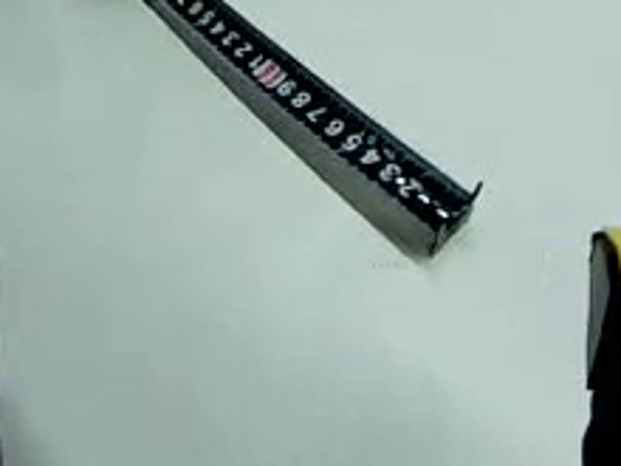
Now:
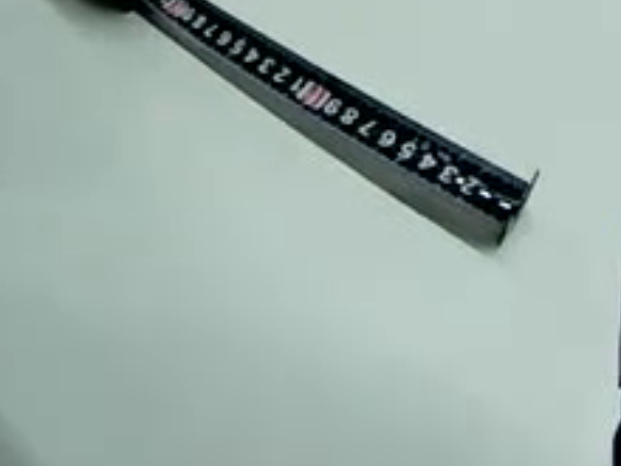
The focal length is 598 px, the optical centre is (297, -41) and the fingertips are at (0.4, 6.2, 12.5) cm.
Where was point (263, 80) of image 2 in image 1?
[225, 53]
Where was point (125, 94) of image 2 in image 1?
[95, 51]
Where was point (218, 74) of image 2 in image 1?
[184, 43]
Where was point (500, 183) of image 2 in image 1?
[442, 189]
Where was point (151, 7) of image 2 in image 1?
out of view
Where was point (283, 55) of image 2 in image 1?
[248, 30]
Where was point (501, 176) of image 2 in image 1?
[443, 182]
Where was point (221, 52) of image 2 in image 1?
[190, 21]
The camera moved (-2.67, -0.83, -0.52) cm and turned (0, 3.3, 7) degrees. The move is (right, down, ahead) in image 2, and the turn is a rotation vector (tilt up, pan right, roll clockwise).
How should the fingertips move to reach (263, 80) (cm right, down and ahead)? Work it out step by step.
Same point in image 1: (225, 53)
Lens distortion: small
Corrected for the turn = (225, 53) rotated by (0, -3.3, -7) degrees = (202, 64)
Parallax in x = 202 - 263 = -61 px
Pixels from centre = 202 - 297 = -95 px
Depth = (focal length × move right - pixels from centre × move ahead) / parallax = (598 × (-2.67) - (-95) × (-0.52)) / (-61) = (-1596.66 - 49.4) / (-61) = -1646.06 / (-61) = 27.0 cm
Right of the camera = (x - centre x) × depth / focal length = (263 - 297) × 27.0 / 598 = -1.5 cm
Down from the camera = (y - centre y) × depth / focal length = (80 - (-41)) × 27.0 / 598 = 5.5 cm
Offset = (right, down, depth) - fingertips = (-1.5, 5.5, 27.0) - (0.4, 6.2, 12.5) = (-1.9, -0.7, 14.5) cm
Would closing now pinch that exact spot? no
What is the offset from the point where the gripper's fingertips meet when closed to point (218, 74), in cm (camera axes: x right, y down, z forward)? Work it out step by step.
Same point in image 1: (184, 43)
Lens distortion: small
Corrected for the turn = (184, 43) rotated by (0, -3.3, -7) degrees = (159, 59)
Parallax in x = 159 - 218 = -59 px
Pixels from centre = 159 - 297 = -138 px
Depth = (focal length × move right - pixels from centre × move ahead) / parallax = (598 × (-2.67) - (-138) × (-0.52)) / (-59) = (-1596.66 - 71.76) / (-59) = -1668.42 / (-59) = 28.3 cm
Right of the camera ≈ -3.8 cm
Down from the camera ≈ 5.6 cm
Offset = (right, down, depth) - fingertips = (-3.8, 5.6, 28.3) - (0.4, 6.2, 12.5) = (-4.2, -0.6, 15.8) cm
Would closing now pinch that exact spot? no
